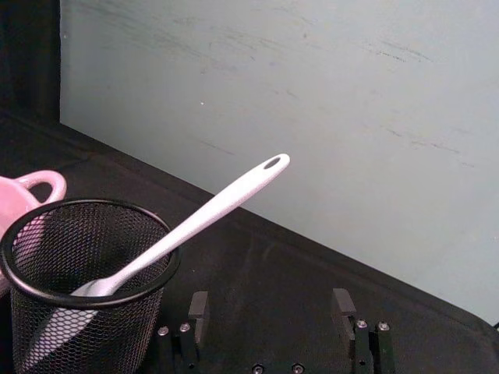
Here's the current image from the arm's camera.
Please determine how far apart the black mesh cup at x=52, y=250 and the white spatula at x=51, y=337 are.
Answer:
~7 cm.
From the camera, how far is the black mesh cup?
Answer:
~21 cm.
